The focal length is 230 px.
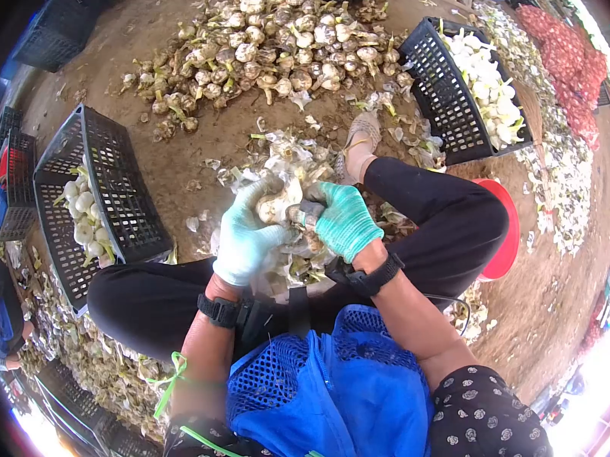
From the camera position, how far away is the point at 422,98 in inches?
24.04

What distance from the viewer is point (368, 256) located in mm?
243

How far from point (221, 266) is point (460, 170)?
0.813m

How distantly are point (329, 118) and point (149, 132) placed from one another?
1.756 ft

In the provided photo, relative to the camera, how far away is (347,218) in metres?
0.239

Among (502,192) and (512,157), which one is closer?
(502,192)

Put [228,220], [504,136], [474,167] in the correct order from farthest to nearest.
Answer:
1. [474,167]
2. [504,136]
3. [228,220]

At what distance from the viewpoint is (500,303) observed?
0.792m

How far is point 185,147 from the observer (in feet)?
1.836

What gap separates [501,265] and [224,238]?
63.1 cm

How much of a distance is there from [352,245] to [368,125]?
0.455 metres

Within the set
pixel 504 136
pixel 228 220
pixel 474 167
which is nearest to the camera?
pixel 228 220

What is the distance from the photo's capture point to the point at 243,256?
253mm

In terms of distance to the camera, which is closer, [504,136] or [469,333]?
[504,136]

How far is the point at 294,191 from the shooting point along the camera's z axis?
0.268 meters

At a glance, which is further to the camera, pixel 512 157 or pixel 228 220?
pixel 512 157

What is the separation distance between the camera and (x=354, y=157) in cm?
53.3

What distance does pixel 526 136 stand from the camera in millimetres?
455

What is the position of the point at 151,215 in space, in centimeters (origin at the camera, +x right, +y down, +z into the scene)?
(-42.2, -3.5, 54.1)

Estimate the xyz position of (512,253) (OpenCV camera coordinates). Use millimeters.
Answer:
(563, 71, 447)

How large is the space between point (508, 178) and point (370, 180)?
803 millimetres

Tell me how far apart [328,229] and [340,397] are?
0.162 m

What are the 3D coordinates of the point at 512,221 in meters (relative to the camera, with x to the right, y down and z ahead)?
(0.576, -0.019, 0.460)
